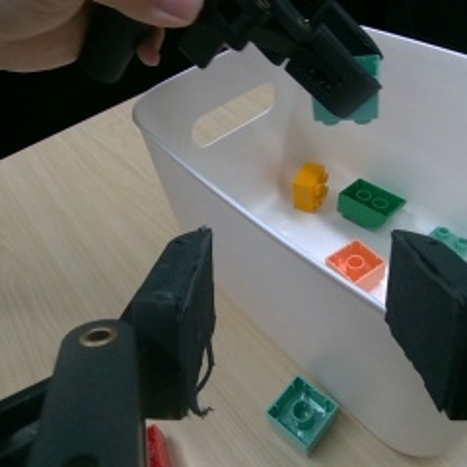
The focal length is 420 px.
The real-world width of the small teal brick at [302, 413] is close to 34mm.
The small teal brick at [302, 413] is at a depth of 261mm.
